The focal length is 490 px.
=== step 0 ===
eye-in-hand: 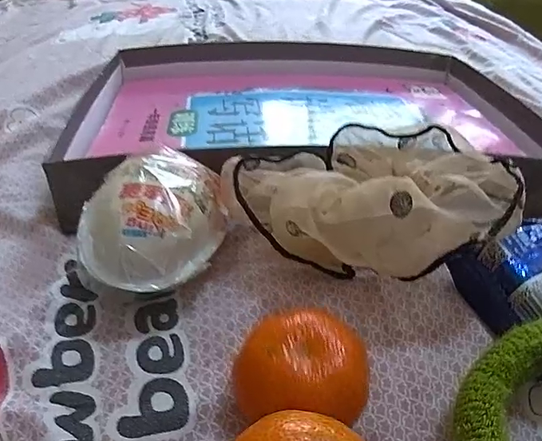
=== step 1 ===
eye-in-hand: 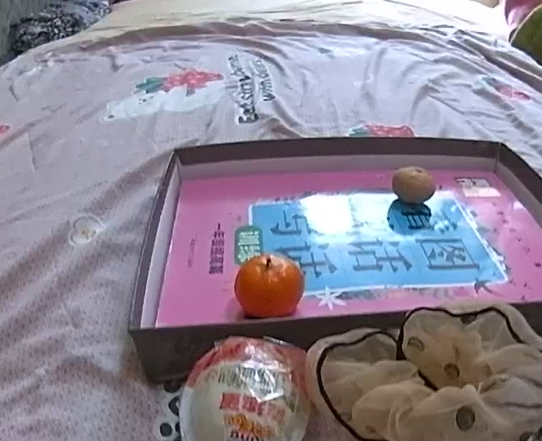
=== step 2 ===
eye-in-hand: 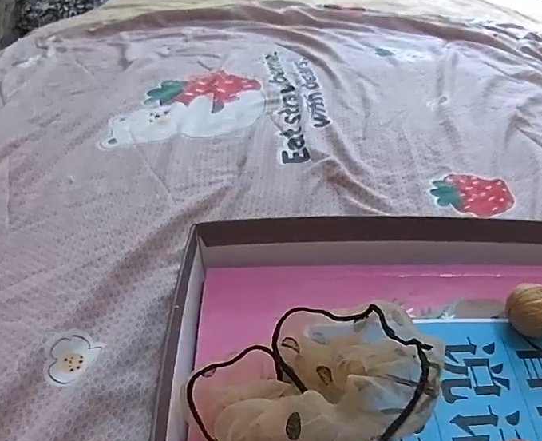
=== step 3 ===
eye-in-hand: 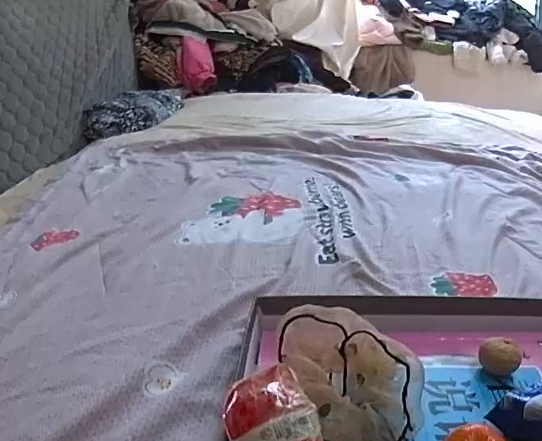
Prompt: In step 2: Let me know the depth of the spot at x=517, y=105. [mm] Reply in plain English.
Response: The z-distance from the camera to the spot at x=517, y=105 is 489 mm.

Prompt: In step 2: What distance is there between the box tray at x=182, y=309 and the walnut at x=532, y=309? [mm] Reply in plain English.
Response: The straight-line distance between the box tray at x=182, y=309 and the walnut at x=532, y=309 is 181 mm.

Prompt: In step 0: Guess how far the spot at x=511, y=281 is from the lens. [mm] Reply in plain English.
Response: The spot at x=511, y=281 appears at a camera distance of 161 mm.

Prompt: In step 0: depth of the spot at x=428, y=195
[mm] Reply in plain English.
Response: Relative to the camera, the spot at x=428, y=195 sits at a depth of 170 mm.

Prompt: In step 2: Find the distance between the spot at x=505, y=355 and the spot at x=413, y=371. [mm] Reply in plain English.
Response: In the real scene, the spot at x=505, y=355 and the spot at x=413, y=371 are separated by 111 mm, point to point.

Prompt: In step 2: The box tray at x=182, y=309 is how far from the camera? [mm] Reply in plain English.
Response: The box tray at x=182, y=309 sits 241 mm from the camera.

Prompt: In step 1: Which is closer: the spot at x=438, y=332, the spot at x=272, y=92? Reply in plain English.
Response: When the spot at x=438, y=332 and the spot at x=272, y=92 are compared by distance to the camera, the closer is the spot at x=438, y=332.

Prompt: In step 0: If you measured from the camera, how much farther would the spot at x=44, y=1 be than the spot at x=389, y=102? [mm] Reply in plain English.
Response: Depth-wise, the spot at x=44, y=1 exceeds the spot at x=389, y=102 by 380 mm.

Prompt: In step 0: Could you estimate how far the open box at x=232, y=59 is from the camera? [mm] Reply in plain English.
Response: The range from the camera to the open box at x=232, y=59 is 411 mm.

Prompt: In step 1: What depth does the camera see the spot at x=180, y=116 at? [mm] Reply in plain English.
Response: The distance from the camera to the spot at x=180, y=116 is 542 mm.

